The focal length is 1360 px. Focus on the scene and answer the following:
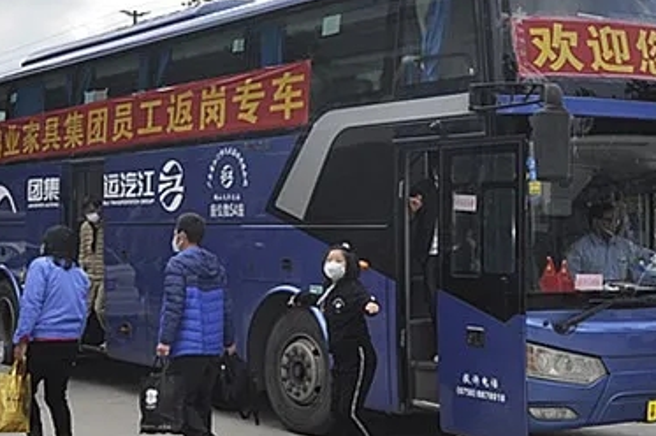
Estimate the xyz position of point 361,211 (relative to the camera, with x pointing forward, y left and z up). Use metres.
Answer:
(10.33, -0.25, 0.05)

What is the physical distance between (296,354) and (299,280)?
1.96ft

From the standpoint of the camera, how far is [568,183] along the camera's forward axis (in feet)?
29.9

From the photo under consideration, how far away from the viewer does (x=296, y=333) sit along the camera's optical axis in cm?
1101

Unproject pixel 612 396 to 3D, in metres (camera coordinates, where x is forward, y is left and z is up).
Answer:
(9.13, -1.83, -1.16)

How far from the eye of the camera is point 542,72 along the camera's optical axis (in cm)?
909

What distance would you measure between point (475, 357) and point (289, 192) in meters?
2.49

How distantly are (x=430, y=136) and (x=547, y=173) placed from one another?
137cm

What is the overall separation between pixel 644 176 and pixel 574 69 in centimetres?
89

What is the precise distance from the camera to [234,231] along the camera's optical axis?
11.9 m

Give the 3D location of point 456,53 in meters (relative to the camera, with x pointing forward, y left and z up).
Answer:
(9.57, -0.88, 1.14)

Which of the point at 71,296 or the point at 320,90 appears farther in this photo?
the point at 320,90

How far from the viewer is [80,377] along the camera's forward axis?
1554cm

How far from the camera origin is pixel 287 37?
37.4 feet

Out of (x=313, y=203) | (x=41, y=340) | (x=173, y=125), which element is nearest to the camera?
(x=41, y=340)

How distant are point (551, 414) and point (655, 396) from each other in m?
0.78

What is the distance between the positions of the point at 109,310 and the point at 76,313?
478cm

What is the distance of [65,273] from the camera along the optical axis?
30.6 feet

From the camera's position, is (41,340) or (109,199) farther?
(109,199)

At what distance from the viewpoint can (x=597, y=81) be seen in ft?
30.3

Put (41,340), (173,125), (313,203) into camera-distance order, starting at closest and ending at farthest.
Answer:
(41,340) → (313,203) → (173,125)

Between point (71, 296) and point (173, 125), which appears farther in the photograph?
point (173, 125)

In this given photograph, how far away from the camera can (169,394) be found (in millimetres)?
9364
